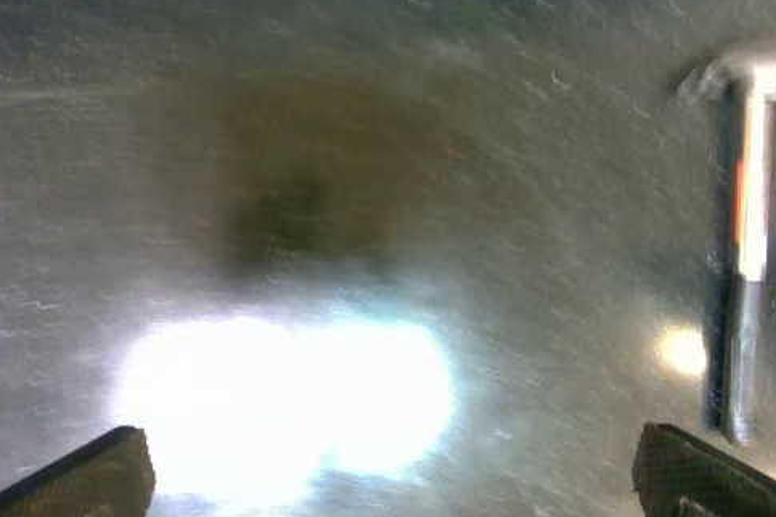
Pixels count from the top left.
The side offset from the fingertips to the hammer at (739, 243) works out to 15.6 cm to the right.
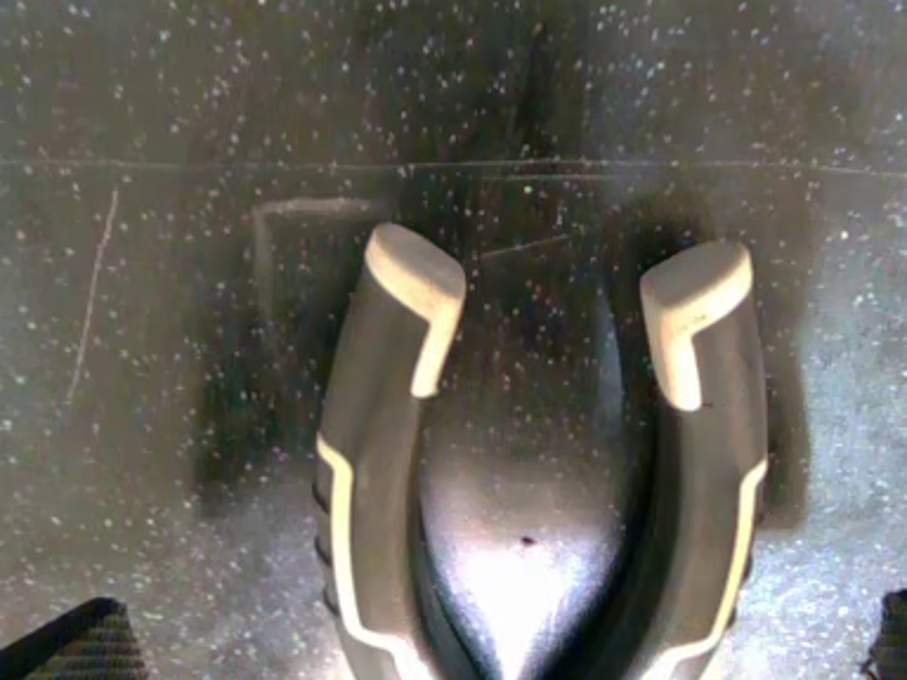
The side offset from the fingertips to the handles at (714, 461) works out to 2.6 cm to the right.
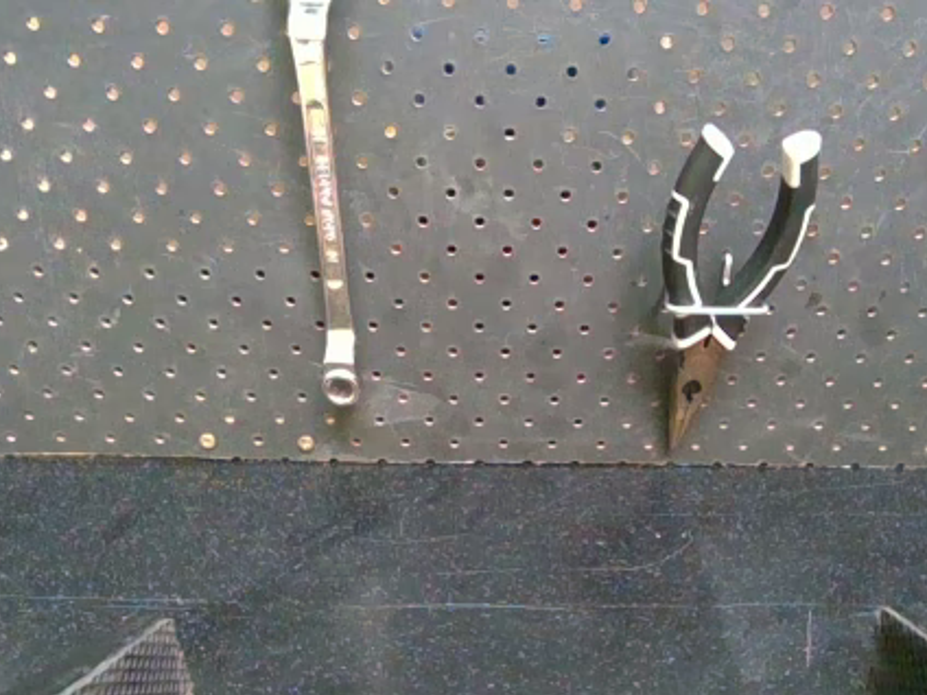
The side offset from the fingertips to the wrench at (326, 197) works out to 9.5 cm to the left.
